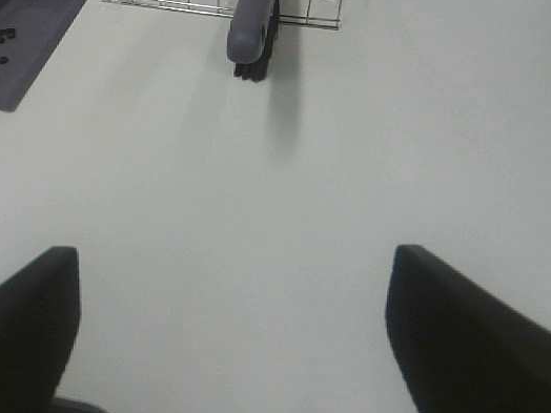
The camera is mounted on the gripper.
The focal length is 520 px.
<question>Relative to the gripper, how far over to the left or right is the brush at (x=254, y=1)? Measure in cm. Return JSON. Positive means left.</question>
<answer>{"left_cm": -2.5}</answer>
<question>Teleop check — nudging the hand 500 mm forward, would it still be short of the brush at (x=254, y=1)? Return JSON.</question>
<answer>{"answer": false}</answer>
